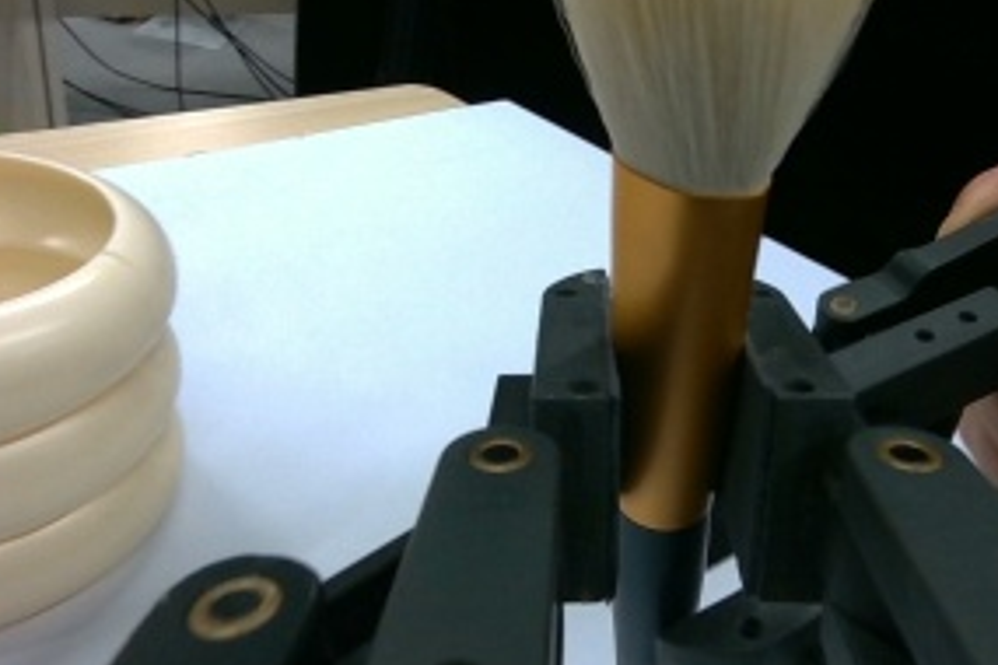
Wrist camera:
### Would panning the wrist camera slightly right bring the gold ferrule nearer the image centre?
yes

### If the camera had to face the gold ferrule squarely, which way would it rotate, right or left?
right

